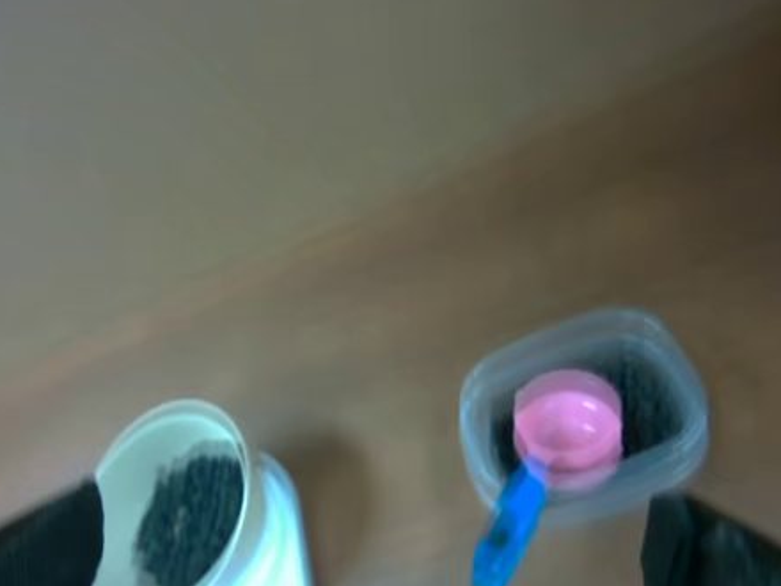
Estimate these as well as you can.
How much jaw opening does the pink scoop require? 0.072 m wide.
